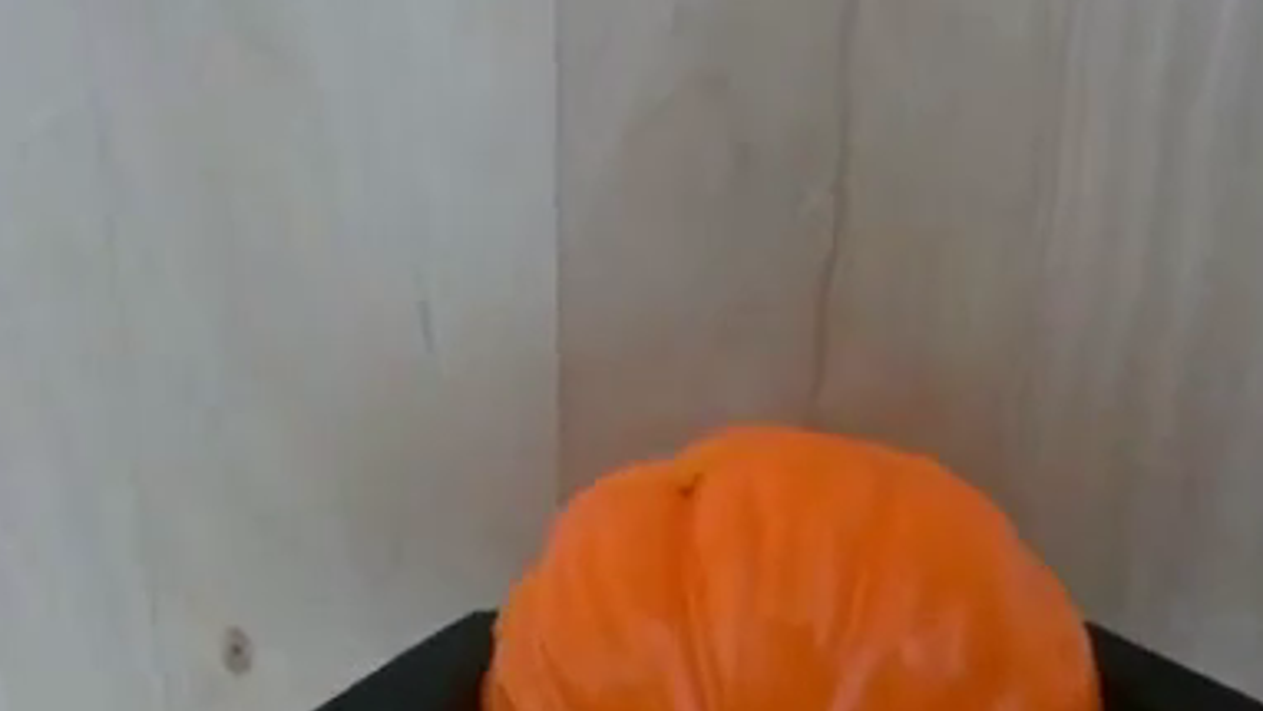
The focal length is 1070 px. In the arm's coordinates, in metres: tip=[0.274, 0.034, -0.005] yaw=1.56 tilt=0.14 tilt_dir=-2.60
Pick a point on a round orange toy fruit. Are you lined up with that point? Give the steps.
Round orange toy fruit: at (795, 692)
Spot straight below the gripper: (781, 670)
Offset right in the image ≈ 0.000 m
Offset up in the image ≈ 0.012 m (measured in the arm's xy plane; from this camera angle, the point appears below the landing spot)
Image right, in the arm's axes = (cos(yaw), sin(yaw)) = (cos(1.56), sin(1.56)) = (0.011, 1.000)
Image up, in the arm's axes = (-sin(yaw), cos(yaw)) = (-1.000, 0.011)
Move = offset right × image right + offset up × image up = 0.000 × (0.011, 1.000) + 0.012 × (-1.000, 0.011) = (-0.012, 0.000) m
Goal = tip + move = (0.274, 0.034) + (-0.012, 0.000) = (0.262, 0.034) m
Length of the move = √((-0.012)² + 0.000²) = 0.012 m
Lined up (within 0.02 m)? 0.012 < 0.02, so yes
